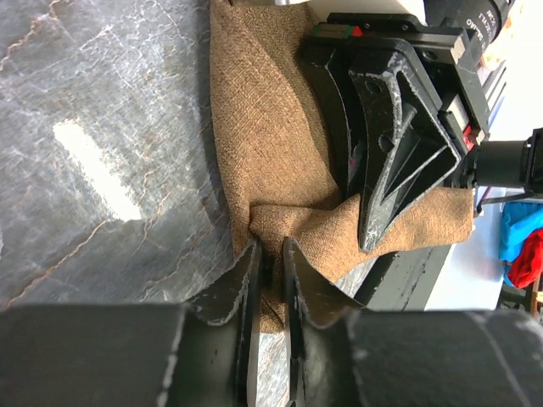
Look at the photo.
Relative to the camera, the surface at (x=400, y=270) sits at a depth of 12.6 in.
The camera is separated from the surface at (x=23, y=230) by 3.8 in.
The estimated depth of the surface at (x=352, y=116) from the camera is 7.1 in.
